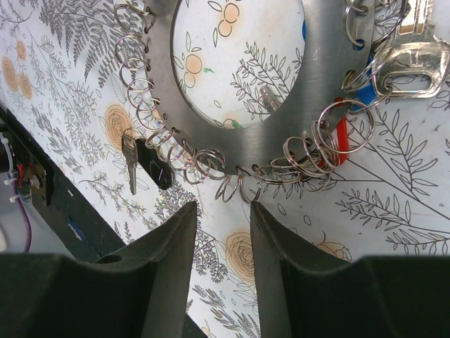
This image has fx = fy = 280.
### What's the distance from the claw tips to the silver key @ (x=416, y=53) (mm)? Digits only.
108

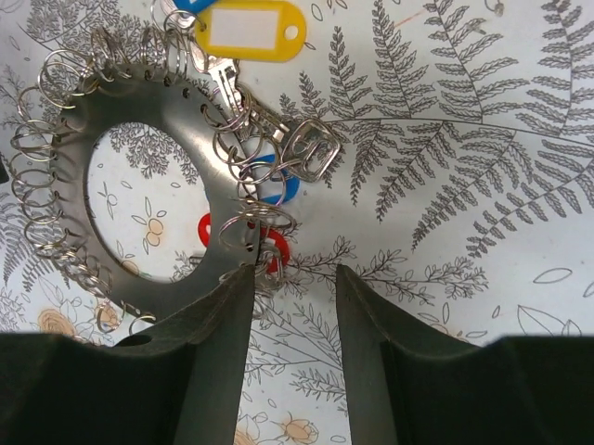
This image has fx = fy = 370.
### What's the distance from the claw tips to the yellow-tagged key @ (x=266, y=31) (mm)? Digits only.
98

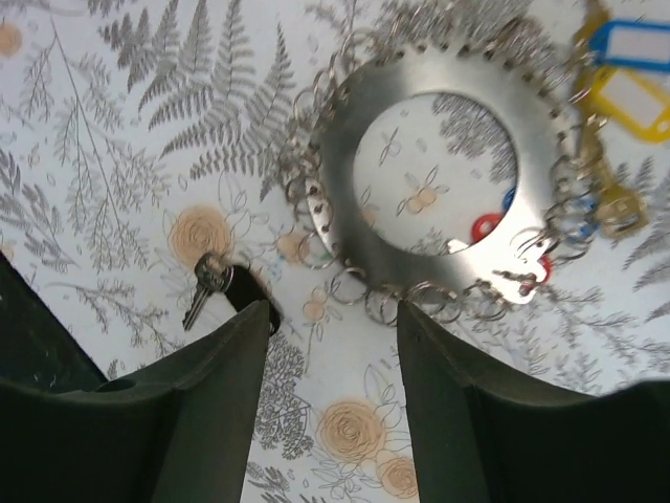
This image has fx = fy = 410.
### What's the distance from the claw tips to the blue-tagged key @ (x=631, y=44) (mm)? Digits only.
198

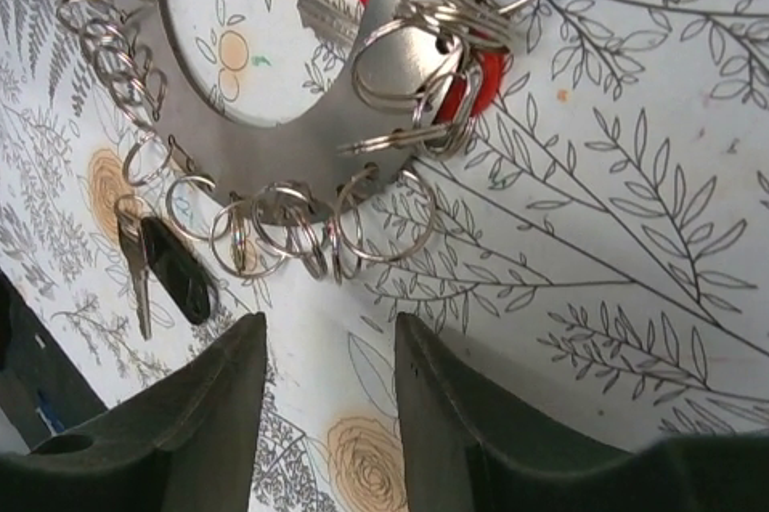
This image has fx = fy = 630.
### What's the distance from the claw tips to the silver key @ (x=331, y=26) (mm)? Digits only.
72

